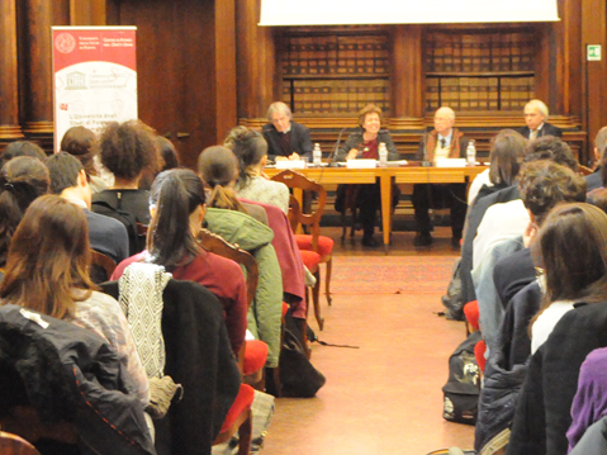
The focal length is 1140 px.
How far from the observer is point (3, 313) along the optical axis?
2429 millimetres

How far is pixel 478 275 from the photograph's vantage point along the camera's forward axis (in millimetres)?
4659

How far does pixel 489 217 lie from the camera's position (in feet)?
14.8

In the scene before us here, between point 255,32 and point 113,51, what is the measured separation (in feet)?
5.99

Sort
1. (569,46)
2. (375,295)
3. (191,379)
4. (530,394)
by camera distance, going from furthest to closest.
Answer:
(569,46) > (375,295) > (191,379) > (530,394)

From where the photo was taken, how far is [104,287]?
9.85 feet

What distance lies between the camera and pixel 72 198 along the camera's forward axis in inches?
167

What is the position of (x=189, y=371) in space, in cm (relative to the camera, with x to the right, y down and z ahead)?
(-31, 39, 308)

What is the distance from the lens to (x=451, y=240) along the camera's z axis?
9.52m

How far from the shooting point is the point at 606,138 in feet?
17.9

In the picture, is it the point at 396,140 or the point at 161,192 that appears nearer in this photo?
the point at 161,192

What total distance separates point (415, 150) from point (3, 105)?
12.1 ft

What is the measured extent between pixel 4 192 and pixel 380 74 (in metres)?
7.44

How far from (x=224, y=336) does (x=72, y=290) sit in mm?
651

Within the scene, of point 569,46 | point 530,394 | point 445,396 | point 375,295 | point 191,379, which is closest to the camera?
point 530,394

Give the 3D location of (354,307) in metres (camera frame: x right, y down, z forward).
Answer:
(0.31, 0.49, 7.01)

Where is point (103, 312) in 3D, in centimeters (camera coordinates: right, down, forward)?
(-47, 20, 266)

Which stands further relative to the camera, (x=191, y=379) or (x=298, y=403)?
(x=298, y=403)

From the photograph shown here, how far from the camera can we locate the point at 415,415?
486 cm

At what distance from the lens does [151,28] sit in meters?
11.2

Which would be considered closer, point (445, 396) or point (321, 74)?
point (445, 396)

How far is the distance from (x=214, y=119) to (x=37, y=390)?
9216 millimetres

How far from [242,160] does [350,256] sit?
126 inches
